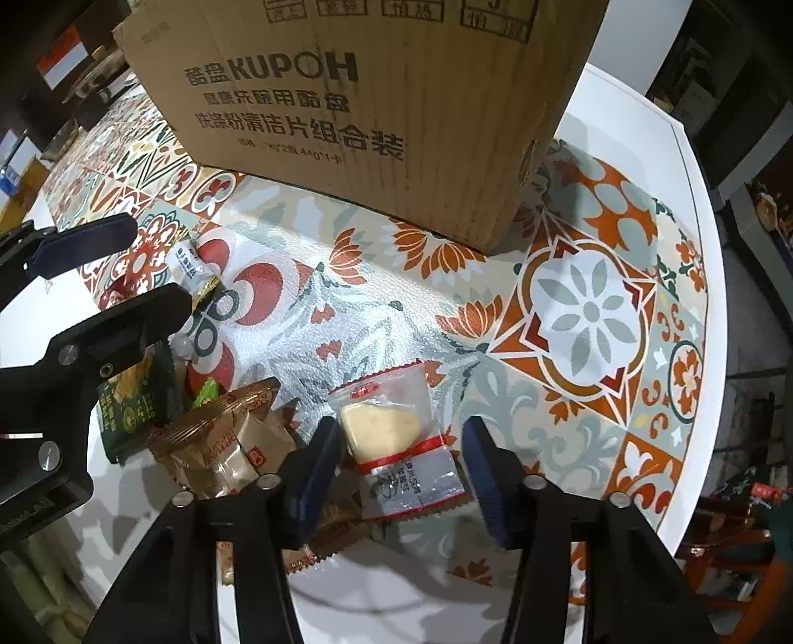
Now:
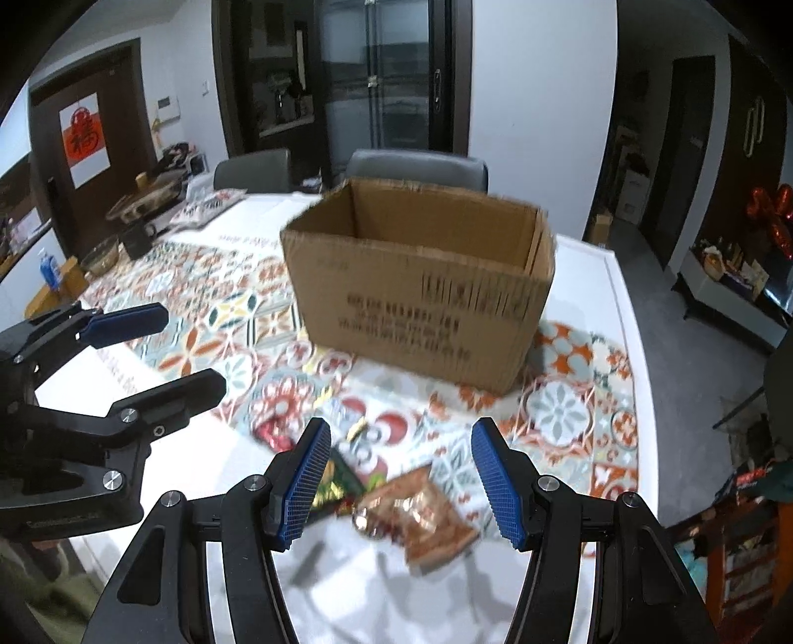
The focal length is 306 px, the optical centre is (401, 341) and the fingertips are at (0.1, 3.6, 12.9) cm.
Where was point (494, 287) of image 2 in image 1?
out of view
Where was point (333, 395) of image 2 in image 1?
[196, 236]
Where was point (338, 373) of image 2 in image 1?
[213, 201]
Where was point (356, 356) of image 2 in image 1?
[245, 174]
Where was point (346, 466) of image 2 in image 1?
[172, 361]
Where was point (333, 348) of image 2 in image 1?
[220, 168]
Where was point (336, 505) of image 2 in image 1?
[147, 431]
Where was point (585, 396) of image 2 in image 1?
[639, 296]
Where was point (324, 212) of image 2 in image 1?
out of view
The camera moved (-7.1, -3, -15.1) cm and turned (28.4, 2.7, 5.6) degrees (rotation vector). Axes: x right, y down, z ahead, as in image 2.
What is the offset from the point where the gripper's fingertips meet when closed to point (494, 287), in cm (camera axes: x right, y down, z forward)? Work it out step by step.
Match in image 1: out of view, so can't triangulate
Depth ≈ 20.9 cm
Right of the camera ≈ 6.6 cm
Down from the camera ≈ -3.9 cm
From the fingertips = (right, down, depth) − fingertips = (6.6, -3.9, 20.9) − (0.1, 3.6, 12.9) = (6.5, -7.5, 8.0) cm
Between the fingers? no
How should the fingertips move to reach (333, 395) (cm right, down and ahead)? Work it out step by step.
Match in image 1: (196, 236)
Lens distortion: too large to triangulate
Depth ≈ 30.0 cm
Right of the camera ≈ -6.8 cm
Down from the camera ≈ 5.4 cm
From the fingertips = (right, down, depth) − fingertips = (-6.8, 5.4, 30.0) − (0.1, 3.6, 12.9) = (-6.9, 1.8, 17.1) cm
Between the fingers? no
